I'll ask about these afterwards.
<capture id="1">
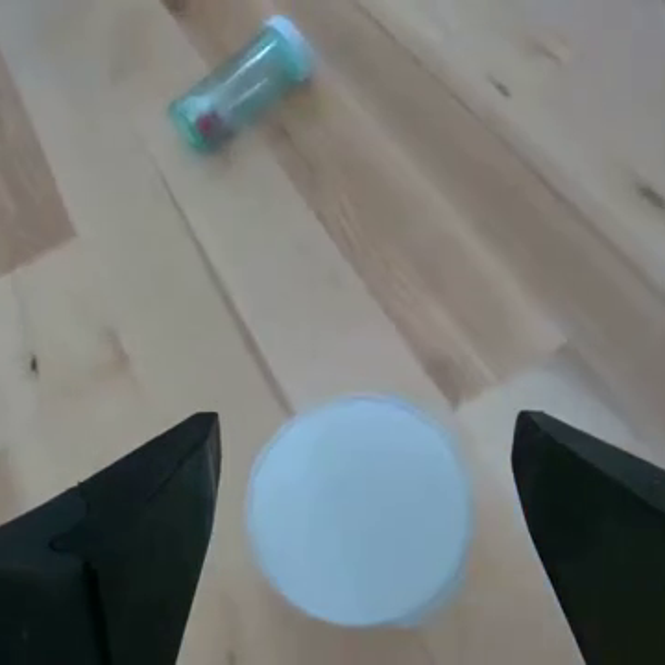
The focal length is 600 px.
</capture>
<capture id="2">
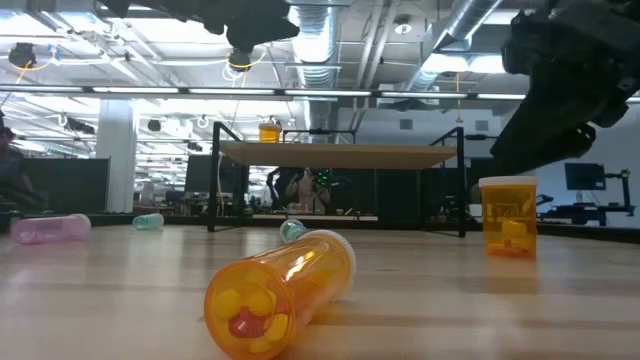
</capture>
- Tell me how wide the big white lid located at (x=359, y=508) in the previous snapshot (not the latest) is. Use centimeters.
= 4.5
